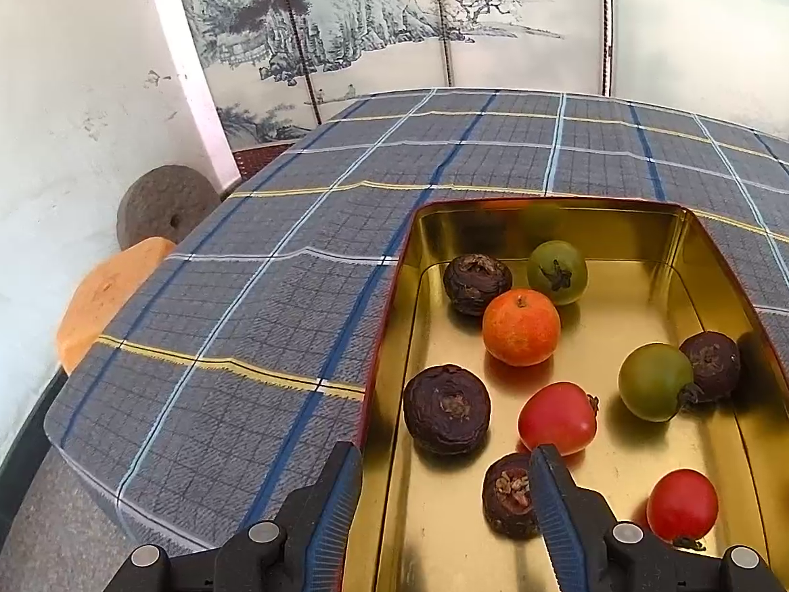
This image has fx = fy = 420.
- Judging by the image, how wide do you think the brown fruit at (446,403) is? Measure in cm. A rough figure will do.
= 4
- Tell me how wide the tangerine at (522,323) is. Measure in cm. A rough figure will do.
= 4
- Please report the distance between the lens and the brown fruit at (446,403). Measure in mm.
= 176
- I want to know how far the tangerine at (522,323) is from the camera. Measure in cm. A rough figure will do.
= 20
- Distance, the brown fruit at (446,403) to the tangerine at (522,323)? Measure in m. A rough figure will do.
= 0.05
